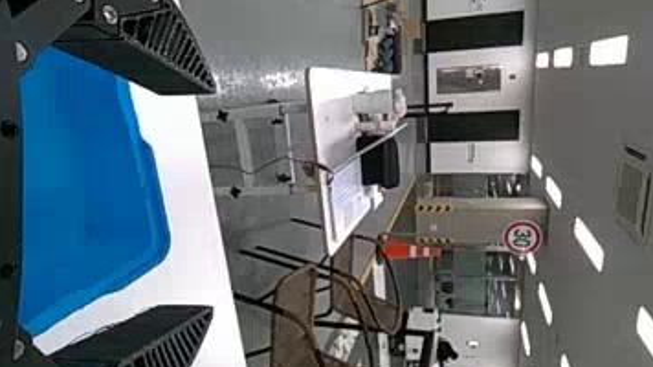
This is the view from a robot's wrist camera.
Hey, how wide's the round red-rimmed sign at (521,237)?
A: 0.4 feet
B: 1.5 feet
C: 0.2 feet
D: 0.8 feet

B: 1.5 feet

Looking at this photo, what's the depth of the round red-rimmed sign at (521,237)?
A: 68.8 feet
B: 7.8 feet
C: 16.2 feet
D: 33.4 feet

C: 16.2 feet

